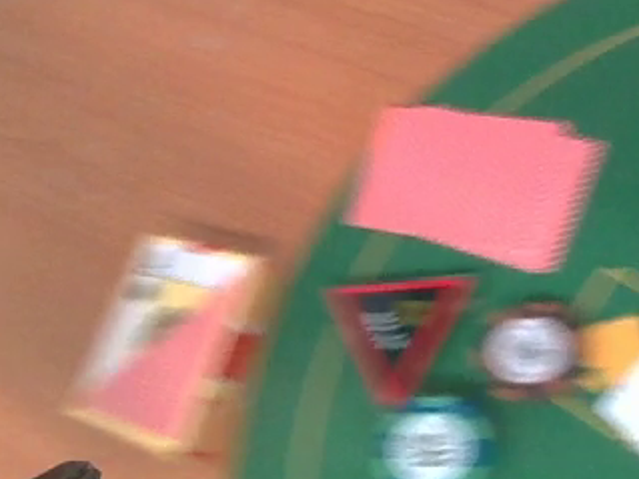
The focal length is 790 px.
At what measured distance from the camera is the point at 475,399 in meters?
0.307

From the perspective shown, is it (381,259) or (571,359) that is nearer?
(571,359)

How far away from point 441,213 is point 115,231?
0.184m

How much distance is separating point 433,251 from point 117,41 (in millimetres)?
264

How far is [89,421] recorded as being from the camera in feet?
1.292

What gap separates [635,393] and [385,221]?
5.34 inches

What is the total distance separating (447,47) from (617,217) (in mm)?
128

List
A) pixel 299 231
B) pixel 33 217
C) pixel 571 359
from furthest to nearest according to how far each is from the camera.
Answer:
pixel 33 217 > pixel 299 231 > pixel 571 359

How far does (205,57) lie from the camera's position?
1.507 ft

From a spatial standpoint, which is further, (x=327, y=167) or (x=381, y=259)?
(x=327, y=167)

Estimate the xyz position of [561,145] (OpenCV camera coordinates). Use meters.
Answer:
(0.106, -0.041, 0.334)

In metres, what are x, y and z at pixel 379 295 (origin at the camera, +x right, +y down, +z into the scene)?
(0.026, 0.024, 0.335)

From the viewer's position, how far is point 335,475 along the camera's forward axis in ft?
1.060

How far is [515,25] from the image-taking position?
37.1 cm

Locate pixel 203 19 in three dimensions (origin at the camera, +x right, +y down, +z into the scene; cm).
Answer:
(-6.6, -12.8, 47.2)

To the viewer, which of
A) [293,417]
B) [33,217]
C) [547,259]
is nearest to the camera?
[547,259]

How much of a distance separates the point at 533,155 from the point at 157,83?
9.19 inches

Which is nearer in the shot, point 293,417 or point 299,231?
point 293,417

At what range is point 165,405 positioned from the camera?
13.83 inches

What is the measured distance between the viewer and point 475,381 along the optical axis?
310 mm

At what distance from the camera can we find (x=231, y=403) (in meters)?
0.360

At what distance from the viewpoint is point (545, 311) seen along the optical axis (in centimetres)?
29.9

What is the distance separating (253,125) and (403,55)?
0.088 m
